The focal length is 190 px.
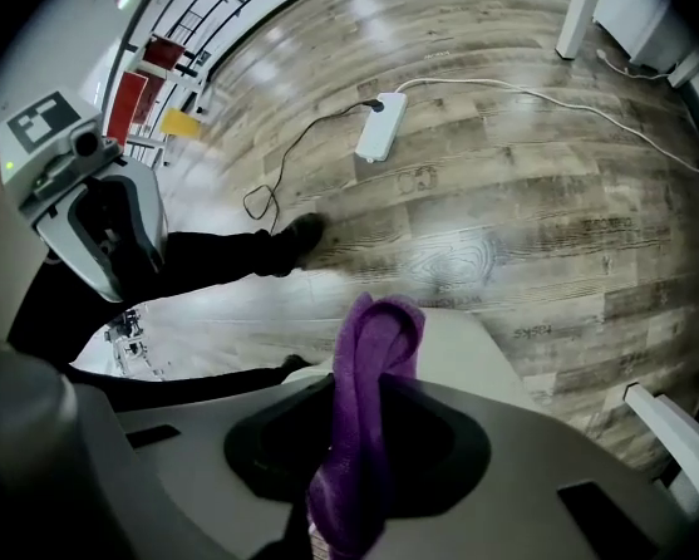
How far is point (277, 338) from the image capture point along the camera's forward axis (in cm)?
74.0

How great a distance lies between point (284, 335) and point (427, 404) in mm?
737

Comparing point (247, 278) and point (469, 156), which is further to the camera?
point (247, 278)

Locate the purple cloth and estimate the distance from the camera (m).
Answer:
(374, 338), 0.104 m

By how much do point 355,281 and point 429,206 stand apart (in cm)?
28.9

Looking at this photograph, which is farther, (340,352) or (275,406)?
(340,352)

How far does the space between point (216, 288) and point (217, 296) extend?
5.0cm

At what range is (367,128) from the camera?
0.466 m

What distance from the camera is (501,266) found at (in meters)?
0.374

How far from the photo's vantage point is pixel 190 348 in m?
1.344

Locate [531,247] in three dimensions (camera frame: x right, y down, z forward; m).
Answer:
(0.423, -0.077, 0.336)

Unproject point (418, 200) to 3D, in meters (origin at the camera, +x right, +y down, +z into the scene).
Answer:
(0.176, -0.206, 0.453)

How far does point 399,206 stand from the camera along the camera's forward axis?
1.564 feet

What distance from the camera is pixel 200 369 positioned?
1286 millimetres

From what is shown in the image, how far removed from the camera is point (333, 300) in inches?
23.56

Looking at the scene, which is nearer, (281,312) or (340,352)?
(340,352)

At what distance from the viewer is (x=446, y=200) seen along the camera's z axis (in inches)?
16.57

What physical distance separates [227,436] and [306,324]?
0.637 m
